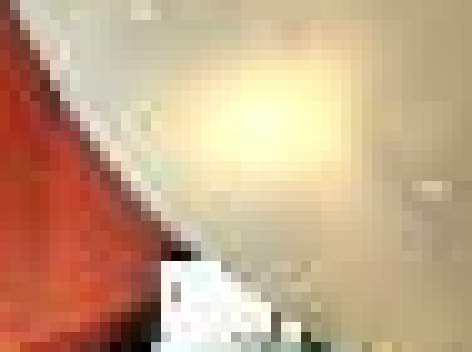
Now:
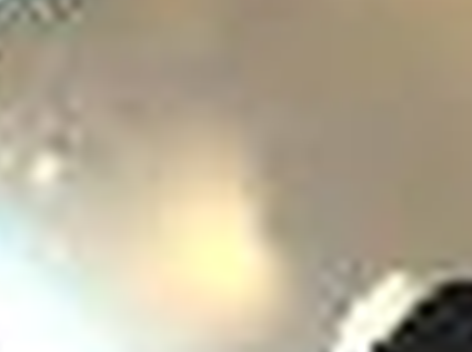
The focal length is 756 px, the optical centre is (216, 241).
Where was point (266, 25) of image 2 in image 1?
out of view
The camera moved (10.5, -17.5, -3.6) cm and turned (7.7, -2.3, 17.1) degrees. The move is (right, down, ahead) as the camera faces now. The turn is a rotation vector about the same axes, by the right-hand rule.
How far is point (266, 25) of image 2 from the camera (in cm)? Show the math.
Match in image 1: out of view, so can't triangulate
Estimated depth ≈ 25.9 cm
